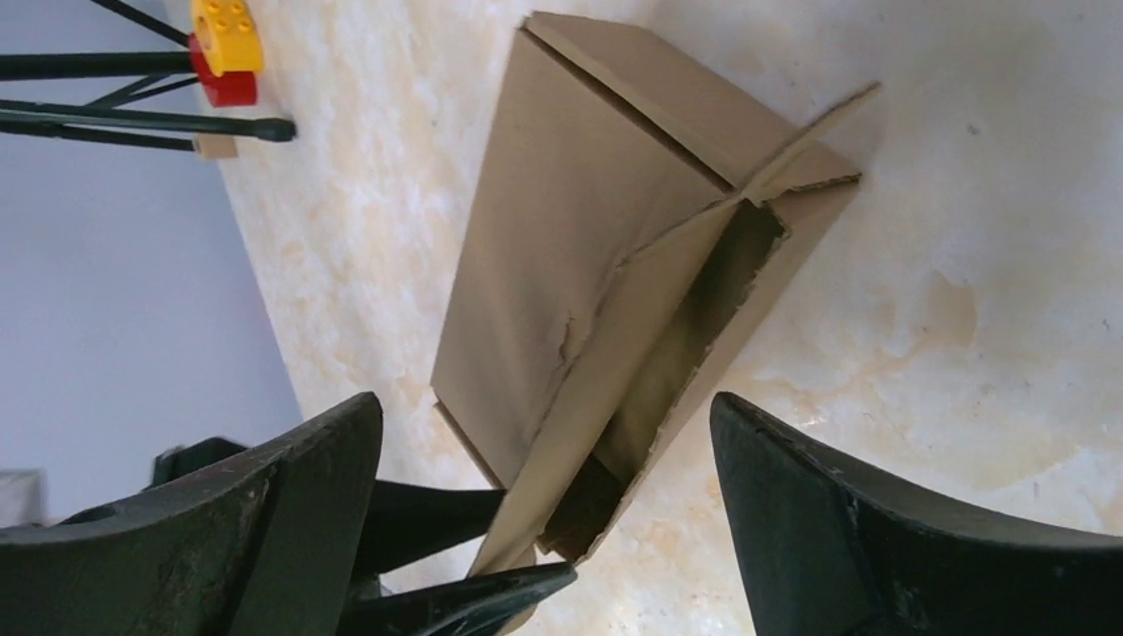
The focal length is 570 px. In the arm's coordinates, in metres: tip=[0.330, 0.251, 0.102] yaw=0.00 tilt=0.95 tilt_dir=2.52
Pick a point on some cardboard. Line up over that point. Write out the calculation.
Cardboard: pixel (661, 199)
Where the gripper would land: (733, 321)
Offset right in the picture ≈ 0.009 m, after correcting for the viewing angle (in raw pixels, the point is left of the landing spot)
Offset up in the picture ≈ 0.050 m
Picture right, in the arm's axes = (cos(yaw), sin(yaw)) = (cos(0.00), sin(0.00)) = (1.000, 0.000)
Picture up, in the arm's axes = (-sin(yaw), cos(yaw)) = (0.000, 1.000)
Move = offset right × picture right + offset up × picture up = 0.009 × (1.000, 0.000) + 0.050 × (0.000, 1.000) = (0.009, 0.050) m
Target = tip + move = (0.330, 0.251) + (0.009, 0.050) = (0.339, 0.301) m
Length of the move = √(0.009² + 0.050²) = 0.051 m
Lined up to begin with (within 0.02 m)? 0.051 ≥ 0.02, so no
